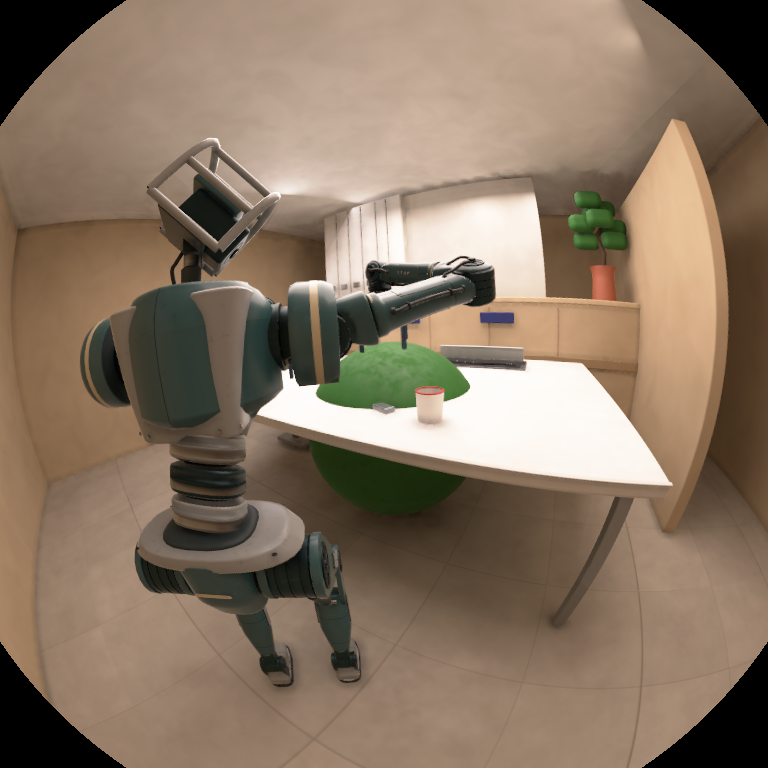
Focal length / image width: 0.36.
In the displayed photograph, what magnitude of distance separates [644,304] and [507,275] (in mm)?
1385

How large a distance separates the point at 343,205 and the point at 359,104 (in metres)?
1.952

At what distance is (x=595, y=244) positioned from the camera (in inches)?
72.71

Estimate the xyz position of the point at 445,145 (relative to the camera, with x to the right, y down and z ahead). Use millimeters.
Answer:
(531, -2061, 1747)

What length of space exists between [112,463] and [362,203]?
14.183 ft

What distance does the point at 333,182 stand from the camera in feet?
7.909

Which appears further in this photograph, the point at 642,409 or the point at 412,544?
the point at 642,409

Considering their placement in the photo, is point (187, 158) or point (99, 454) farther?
point (99, 454)

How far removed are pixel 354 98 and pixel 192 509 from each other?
2221 mm

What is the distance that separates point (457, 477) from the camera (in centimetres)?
125.1

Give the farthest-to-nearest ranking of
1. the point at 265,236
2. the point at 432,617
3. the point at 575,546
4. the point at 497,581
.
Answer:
the point at 265,236, the point at 575,546, the point at 497,581, the point at 432,617

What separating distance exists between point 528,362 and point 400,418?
5.111 ft

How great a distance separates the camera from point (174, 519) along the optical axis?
305mm

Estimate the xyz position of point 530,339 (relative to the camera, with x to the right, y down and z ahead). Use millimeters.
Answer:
(1310, -398, 2236)

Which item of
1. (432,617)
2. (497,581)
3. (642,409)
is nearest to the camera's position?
(432,617)

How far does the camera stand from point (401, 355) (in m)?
1.303

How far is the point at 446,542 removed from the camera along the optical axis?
50.43 inches

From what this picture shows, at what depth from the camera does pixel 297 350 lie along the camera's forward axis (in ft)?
1.241

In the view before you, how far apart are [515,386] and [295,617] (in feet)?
5.029

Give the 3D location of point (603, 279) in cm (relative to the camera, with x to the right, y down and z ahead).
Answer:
(196.9, -93.7, 183.2)

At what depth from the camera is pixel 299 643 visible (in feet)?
2.328

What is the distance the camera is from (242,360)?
0.353 metres

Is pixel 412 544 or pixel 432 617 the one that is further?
pixel 412 544
